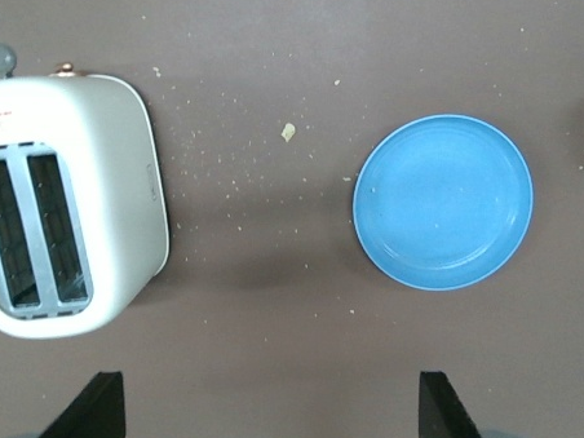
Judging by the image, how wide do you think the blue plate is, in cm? 19.7 cm
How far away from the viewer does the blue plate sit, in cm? 56.6 cm
